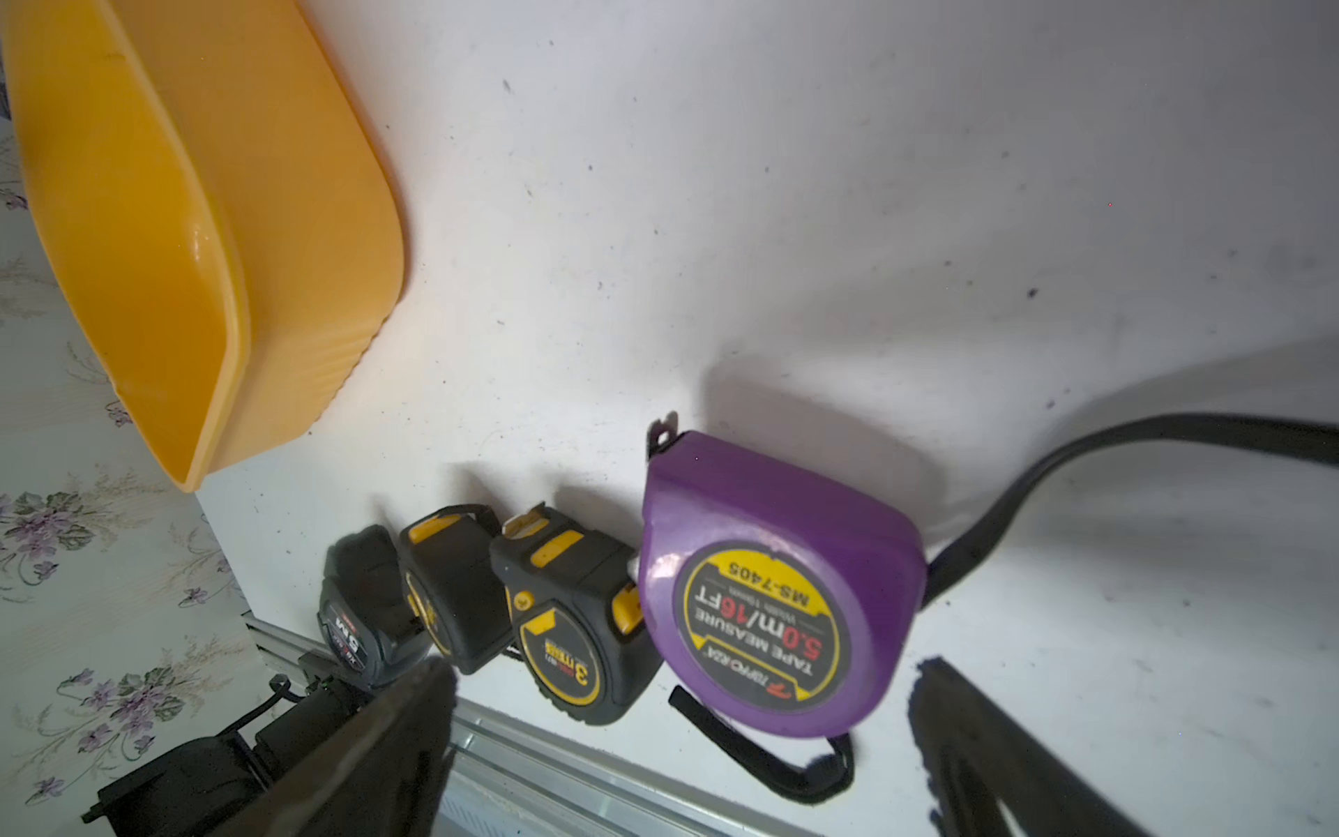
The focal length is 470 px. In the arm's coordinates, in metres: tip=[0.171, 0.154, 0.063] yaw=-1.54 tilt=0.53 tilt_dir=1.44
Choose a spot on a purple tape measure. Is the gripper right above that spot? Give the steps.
Purple tape measure: pixel (775, 586)
Going straight down, the gripper lands at: (725, 607)
Gap right in the image ≈ 0.011 m
Gap up in the image ≈ 0.010 m
Image right, in the arm's axes = (cos(yaw), sin(yaw)) = (cos(-1.54), sin(-1.54)) = (0.031, -1.000)
Image up, in the arm's axes = (-sin(yaw), cos(yaw)) = (1.000, 0.031)
Move = gap right × image right + gap up × image up = 0.011 × (0.031, -1.000) + 0.010 × (1.000, 0.031) = (0.010, -0.011) m
Target = tip + move = (0.171, 0.154) + (0.010, -0.011) = (0.181, 0.143) m
Length of the move = √(0.010² + (-0.011)²) = 0.015 m
Lined up (within 0.02 m)? 0.015 < 0.02, so yes
